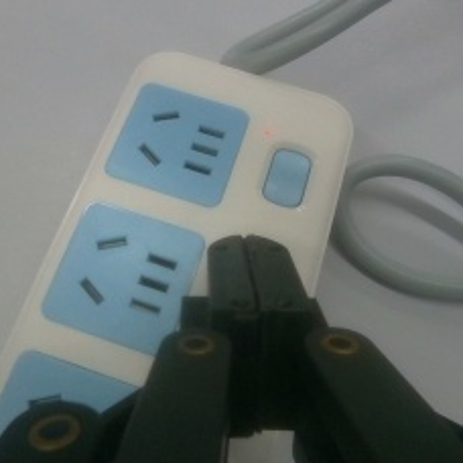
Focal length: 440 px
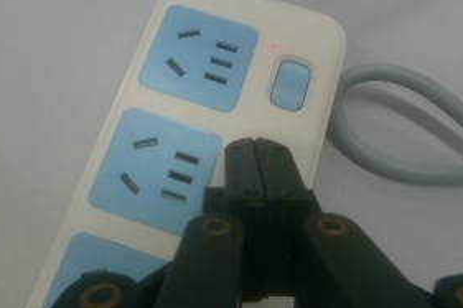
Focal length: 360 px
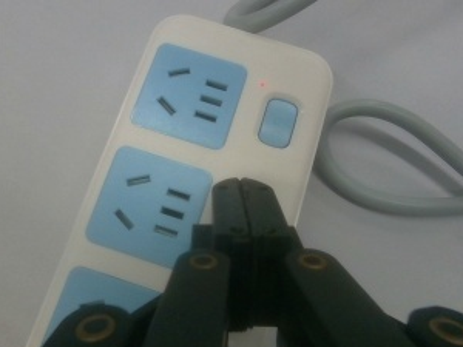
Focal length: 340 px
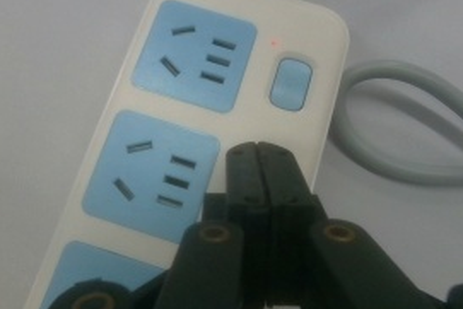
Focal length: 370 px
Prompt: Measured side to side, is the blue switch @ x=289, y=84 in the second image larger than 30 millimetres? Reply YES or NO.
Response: NO

